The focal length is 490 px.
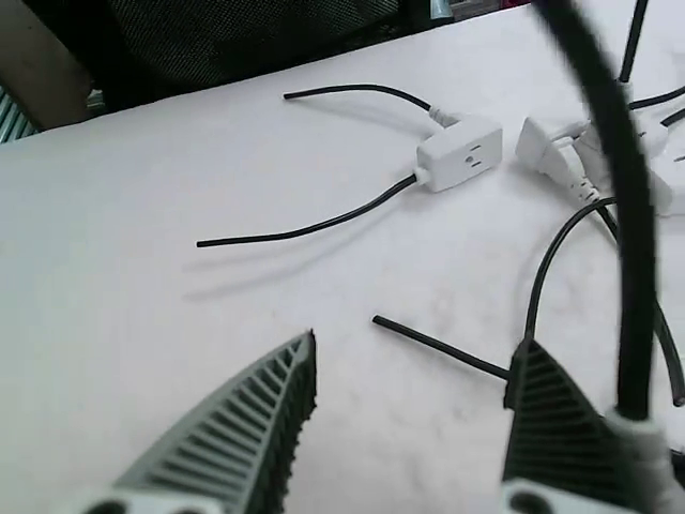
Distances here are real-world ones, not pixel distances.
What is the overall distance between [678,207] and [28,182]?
34.4cm

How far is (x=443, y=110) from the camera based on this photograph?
26.9cm

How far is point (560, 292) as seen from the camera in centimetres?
20.8

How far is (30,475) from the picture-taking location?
19.7 centimetres

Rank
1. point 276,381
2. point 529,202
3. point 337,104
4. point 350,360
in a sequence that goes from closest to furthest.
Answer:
1. point 276,381
2. point 350,360
3. point 529,202
4. point 337,104

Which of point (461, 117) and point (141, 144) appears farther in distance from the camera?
point (141, 144)

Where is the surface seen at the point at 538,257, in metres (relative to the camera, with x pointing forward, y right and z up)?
(0.218, 0.093, -0.003)

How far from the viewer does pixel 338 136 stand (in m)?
0.28

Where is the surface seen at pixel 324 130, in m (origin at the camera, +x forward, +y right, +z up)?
(0.281, -0.004, 0.070)

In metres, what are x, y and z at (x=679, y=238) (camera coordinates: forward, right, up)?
(0.215, 0.153, 0.006)

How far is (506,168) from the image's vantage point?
9.75 inches

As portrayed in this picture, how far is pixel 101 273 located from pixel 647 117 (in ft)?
0.96

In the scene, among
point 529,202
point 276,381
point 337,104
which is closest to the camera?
point 276,381

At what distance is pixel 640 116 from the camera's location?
0.26m

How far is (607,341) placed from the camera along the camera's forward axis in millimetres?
195

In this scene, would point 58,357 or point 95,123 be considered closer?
point 58,357

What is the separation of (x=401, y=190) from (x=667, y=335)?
0.13 m

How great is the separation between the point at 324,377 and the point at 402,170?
0.12 metres

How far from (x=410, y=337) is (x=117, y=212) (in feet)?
0.57

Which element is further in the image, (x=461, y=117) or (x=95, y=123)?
(x=95, y=123)

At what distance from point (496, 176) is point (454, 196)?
24mm

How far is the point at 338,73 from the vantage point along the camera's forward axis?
12.12 inches

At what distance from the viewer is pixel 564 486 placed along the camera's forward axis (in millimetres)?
81
